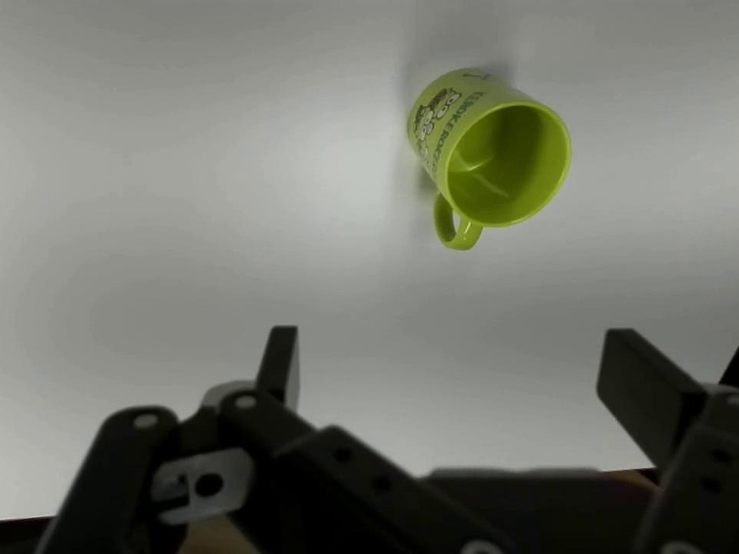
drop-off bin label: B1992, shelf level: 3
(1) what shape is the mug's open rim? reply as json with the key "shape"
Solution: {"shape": "round"}
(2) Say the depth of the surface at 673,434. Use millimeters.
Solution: 130
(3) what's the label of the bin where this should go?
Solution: the bin label is B1992.
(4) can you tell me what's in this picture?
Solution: a yellow-green mug with cartoon print sits on a plain pale surface, with a dark robot gripper reaching in from the bottom.
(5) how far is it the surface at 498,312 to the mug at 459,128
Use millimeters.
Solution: 258
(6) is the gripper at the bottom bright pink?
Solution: no, it's black
